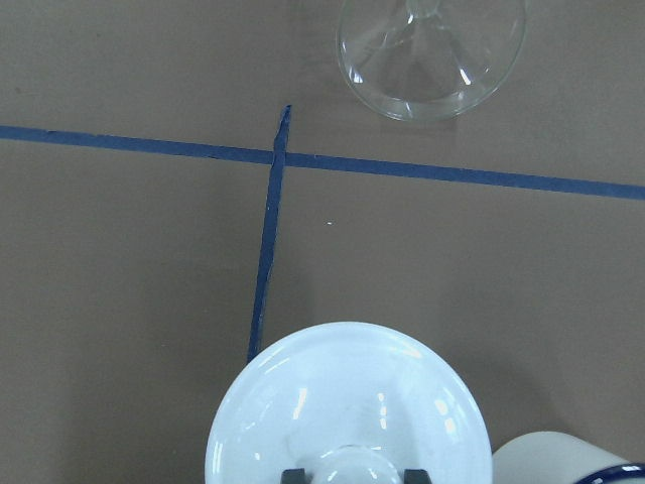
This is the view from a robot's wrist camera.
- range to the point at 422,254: 32.0cm
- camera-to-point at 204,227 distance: 32.5cm
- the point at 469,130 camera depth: 33.1cm
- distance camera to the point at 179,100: 33.8cm
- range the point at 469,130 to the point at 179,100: 20.8cm
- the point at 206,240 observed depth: 32.4cm
